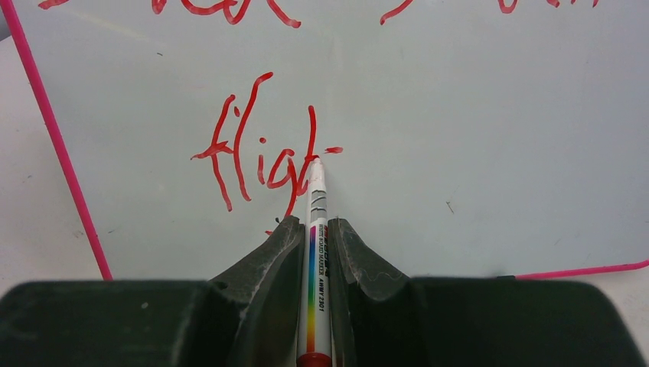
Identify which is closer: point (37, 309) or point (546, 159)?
point (37, 309)

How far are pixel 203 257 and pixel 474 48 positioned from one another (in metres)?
0.211

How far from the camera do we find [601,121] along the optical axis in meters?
0.209

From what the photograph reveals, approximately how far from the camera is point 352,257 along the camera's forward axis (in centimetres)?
9.4

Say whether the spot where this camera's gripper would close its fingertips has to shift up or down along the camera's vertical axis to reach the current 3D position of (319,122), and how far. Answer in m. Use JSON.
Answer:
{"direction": "up", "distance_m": 0.054}

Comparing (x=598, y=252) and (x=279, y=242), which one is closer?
(x=279, y=242)

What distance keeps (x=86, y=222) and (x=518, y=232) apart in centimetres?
29.0

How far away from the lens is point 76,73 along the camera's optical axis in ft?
0.568

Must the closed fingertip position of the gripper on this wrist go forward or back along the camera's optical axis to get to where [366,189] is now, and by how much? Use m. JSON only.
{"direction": "forward", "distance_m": 0.064}

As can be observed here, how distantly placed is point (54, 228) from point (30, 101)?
17.1cm

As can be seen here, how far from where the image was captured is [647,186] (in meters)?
0.232

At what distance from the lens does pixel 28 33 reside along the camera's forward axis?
0.164 metres

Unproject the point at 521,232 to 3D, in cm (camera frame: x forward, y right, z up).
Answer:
(23.7, 14.4, -3.5)

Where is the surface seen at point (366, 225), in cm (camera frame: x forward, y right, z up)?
(22.3, 3.0, -2.8)

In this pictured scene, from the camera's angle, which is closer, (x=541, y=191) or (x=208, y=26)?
(x=208, y=26)

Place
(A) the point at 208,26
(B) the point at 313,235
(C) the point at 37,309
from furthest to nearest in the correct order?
(A) the point at 208,26
(B) the point at 313,235
(C) the point at 37,309

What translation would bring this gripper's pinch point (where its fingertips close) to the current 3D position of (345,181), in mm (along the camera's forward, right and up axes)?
(61, 18, 19)

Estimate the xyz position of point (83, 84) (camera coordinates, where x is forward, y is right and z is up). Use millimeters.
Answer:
(176, -127, 53)

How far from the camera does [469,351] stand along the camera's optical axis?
28 mm

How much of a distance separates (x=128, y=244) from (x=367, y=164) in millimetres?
162

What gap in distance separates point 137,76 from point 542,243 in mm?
288

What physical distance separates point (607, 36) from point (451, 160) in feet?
0.361

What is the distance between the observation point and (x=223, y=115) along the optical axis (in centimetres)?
18.9

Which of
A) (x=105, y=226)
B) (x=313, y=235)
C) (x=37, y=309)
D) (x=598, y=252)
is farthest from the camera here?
(x=598, y=252)

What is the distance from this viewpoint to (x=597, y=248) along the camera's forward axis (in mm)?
249

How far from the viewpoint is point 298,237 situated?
0.114m

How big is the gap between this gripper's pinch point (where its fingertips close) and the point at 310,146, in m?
0.065
